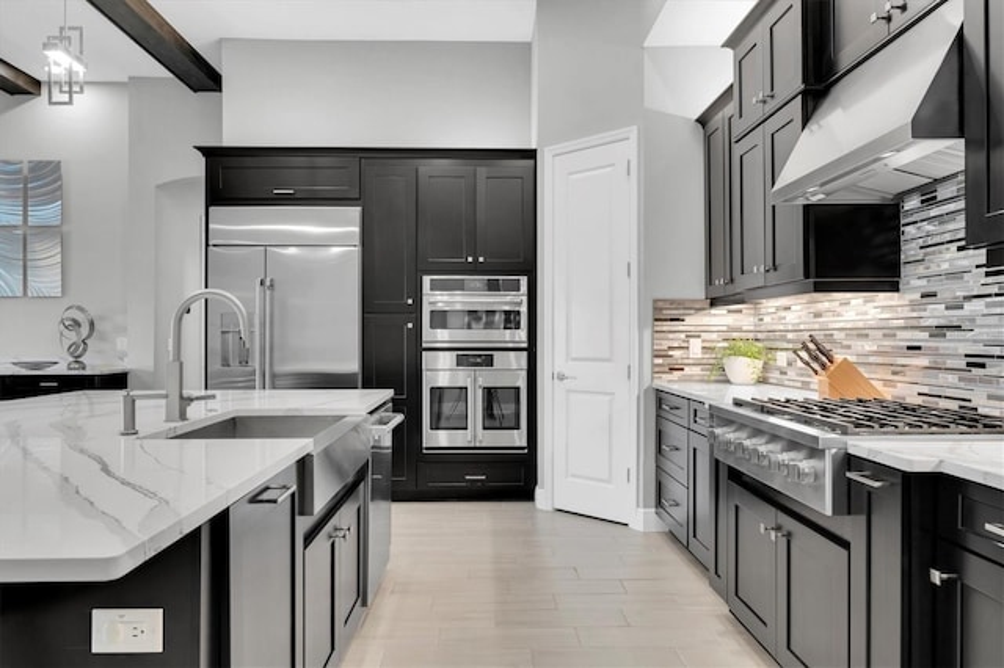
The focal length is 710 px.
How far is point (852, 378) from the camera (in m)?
2.96
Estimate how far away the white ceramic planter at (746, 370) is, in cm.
418.4
